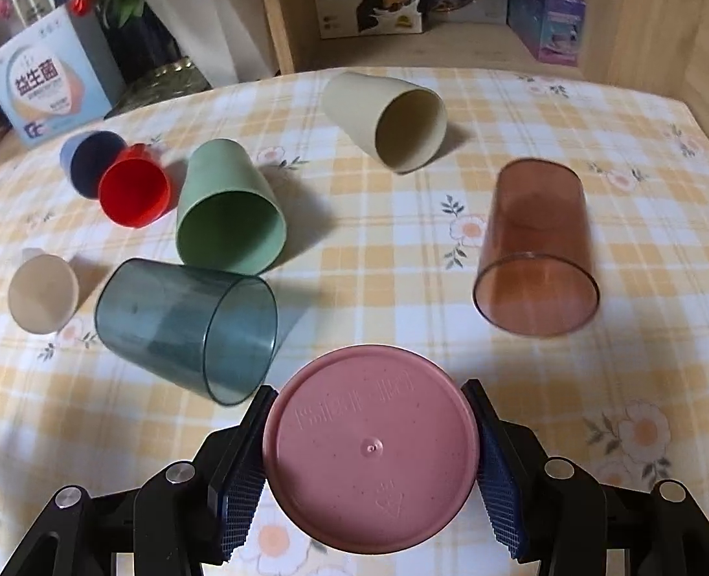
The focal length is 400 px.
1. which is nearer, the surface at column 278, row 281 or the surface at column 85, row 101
The surface at column 278, row 281.
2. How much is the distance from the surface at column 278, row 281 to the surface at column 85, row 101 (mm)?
612 mm.
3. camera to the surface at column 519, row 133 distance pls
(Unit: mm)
337 mm.
